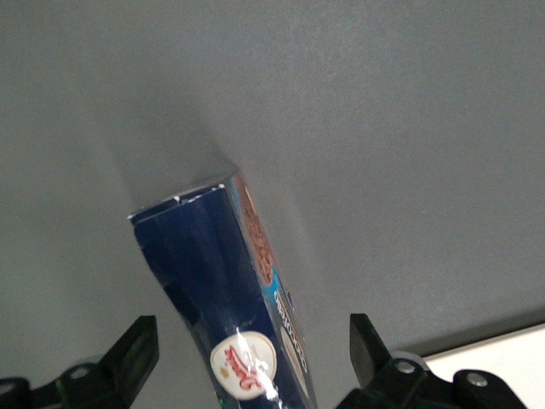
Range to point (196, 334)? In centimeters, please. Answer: 13.4 centimeters
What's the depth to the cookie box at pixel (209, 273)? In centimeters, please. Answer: 12.6 centimeters
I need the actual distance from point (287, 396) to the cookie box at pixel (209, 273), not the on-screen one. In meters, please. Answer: 0.065 meters
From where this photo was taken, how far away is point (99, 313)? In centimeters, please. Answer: 28.1 centimeters
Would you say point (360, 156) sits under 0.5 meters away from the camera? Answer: yes
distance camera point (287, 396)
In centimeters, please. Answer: 14.0 centimeters
